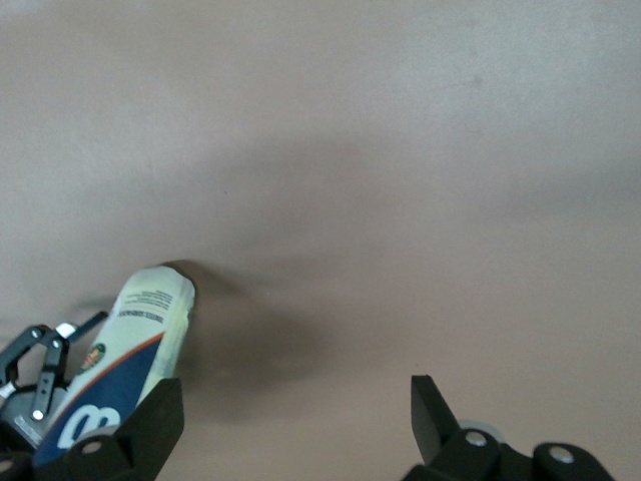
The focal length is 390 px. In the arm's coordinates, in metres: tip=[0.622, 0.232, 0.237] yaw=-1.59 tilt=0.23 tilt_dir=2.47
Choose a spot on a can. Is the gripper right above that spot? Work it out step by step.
Can: at (130, 340)
Going straight down, the gripper lands at: (342, 232)
Gap right in the picture ≈ -0.160 m
Gap up in the picture ≈ -0.060 m
Picture right, in the arm's axes = (cos(yaw), sin(yaw)) = (cos(-1.59), sin(-1.59)) = (-0.019, -1.000)
Picture up, in the arm's axes = (-sin(yaw), cos(yaw)) = (1.000, -0.019)
Move = gap right · picture right + gap up · picture up = -0.160 · (-0.019, -1.000) + (-0.060) · (1.000, -0.019) = (-0.057, 0.161) m
New position = tip + move = (0.622, 0.232) + (-0.057, 0.161) = (0.565, 0.393) m
Length of the move = √((-0.057)² + 0.161²) = 0.171 m
Lined up (within 0.02 m)? 0.171 ≥ 0.02, so no
